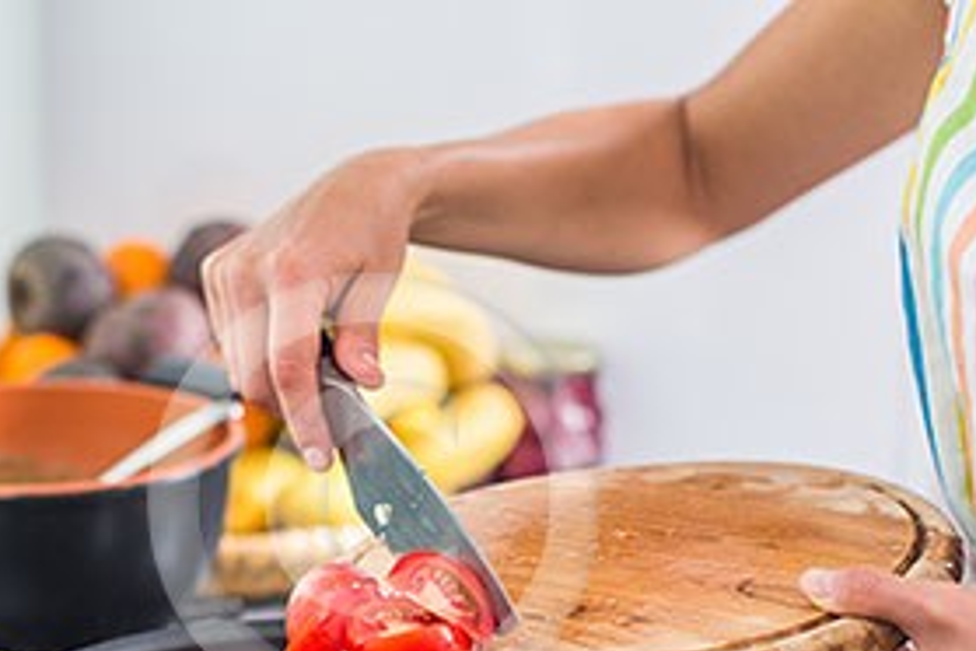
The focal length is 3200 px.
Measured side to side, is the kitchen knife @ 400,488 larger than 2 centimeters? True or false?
True
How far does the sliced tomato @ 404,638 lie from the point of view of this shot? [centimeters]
About 137.4 centimeters from the camera.
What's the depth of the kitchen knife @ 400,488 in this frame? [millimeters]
1463 millimeters, roughly.
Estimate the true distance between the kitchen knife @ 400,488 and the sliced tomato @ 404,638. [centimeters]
11.2 centimeters or so.
